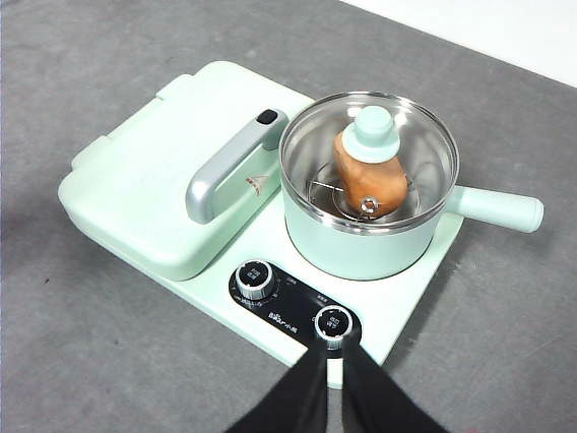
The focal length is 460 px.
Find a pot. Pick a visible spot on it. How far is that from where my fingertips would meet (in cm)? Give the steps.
Where the fingertips would meet: at (336, 352), depth ≈ 12.3 cm
Pot: at (350, 246), depth ≈ 38.3 cm
Forward = object depth - fingertip depth = 38.3 - 12.3 = 26.0 cm
Right of the fingertips ≈ 1.4 cm
Down from the fingertips ≈ -2.6 cm
Distance = sqrt(forward^2 + right^2 + down^2) = sqrt(26.0^2 + 1.4^2 + (-2.6)^2) = 26.2 cm
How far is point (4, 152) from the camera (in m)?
0.572
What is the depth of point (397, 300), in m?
0.423
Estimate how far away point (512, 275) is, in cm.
50.2
